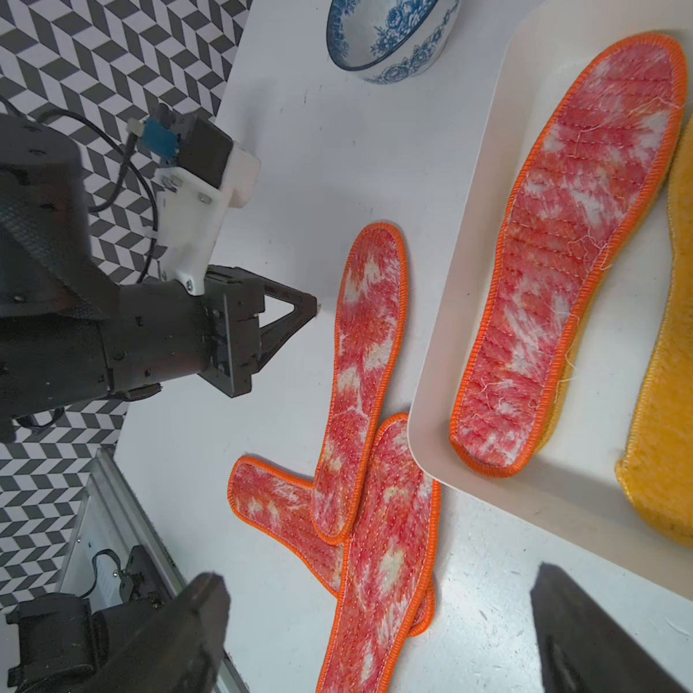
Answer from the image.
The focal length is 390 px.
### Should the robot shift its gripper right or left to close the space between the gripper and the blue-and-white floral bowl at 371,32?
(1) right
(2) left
(1) right

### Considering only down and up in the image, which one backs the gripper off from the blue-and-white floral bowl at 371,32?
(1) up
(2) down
(2) down

